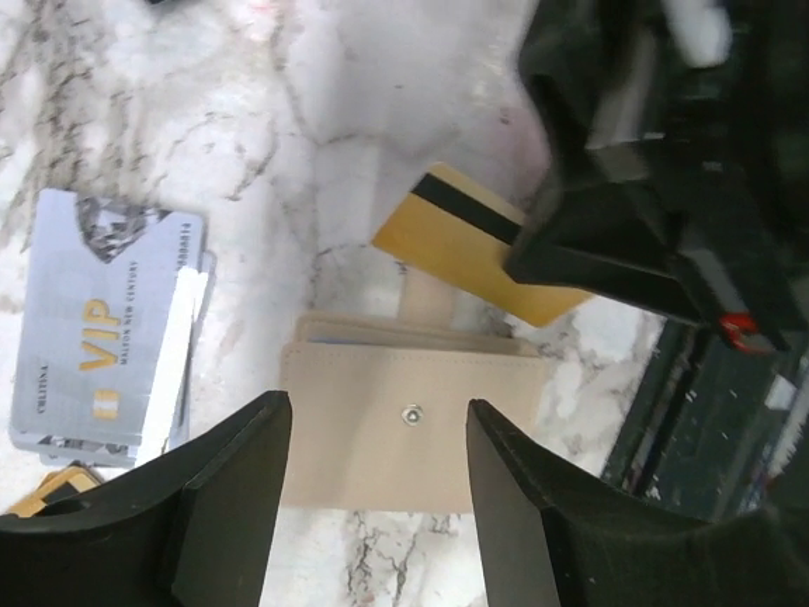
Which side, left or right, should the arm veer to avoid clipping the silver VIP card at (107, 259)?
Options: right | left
right
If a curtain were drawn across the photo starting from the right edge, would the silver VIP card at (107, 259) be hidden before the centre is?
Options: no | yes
no
